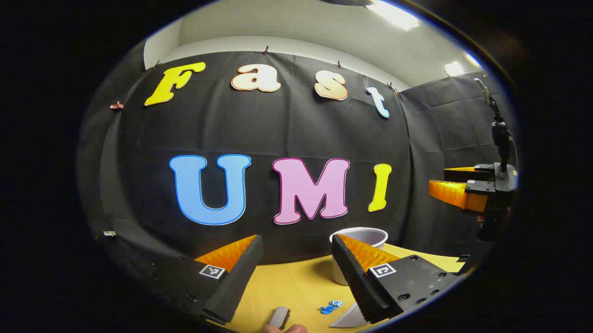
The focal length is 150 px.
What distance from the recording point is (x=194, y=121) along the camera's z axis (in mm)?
398

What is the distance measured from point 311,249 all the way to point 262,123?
586 mm

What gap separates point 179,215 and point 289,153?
467mm

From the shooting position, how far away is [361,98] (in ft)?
2.154

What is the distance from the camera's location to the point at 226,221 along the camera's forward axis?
0.421 metres

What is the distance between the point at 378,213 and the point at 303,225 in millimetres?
413

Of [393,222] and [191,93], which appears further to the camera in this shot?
[393,222]

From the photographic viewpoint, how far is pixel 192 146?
0.391 metres

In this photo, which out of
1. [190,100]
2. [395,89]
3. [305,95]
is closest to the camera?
[190,100]

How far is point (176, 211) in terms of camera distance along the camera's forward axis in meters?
0.360

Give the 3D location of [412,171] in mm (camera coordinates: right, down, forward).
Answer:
(762, 22, 753)

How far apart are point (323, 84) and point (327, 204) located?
2.004ft

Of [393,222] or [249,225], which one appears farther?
[393,222]

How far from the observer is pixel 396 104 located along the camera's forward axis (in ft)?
2.593

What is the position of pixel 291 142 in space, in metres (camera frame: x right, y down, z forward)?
(-0.016, -0.106, 0.511)

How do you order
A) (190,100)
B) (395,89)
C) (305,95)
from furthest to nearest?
(395,89), (305,95), (190,100)

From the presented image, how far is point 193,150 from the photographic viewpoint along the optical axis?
0.392 metres

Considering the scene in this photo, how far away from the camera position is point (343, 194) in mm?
565

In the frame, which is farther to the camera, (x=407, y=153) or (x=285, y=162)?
(x=407, y=153)

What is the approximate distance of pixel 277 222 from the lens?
483 millimetres

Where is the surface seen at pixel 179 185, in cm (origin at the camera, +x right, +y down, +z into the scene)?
(-37.4, 6.1, 36.6)

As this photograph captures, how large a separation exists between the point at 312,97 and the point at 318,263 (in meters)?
0.828

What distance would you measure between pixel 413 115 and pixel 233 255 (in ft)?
4.037
